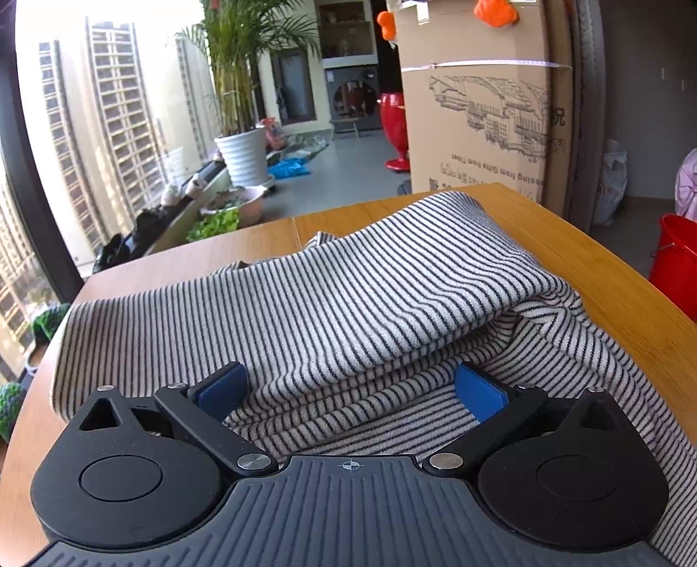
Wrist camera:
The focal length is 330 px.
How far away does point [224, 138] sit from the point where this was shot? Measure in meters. 1.689
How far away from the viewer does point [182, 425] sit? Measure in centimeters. 7.1
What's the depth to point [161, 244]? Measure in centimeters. 117.7
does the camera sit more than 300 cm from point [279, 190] no
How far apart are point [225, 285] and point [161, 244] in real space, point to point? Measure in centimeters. 124.5
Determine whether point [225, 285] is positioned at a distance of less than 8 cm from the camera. no
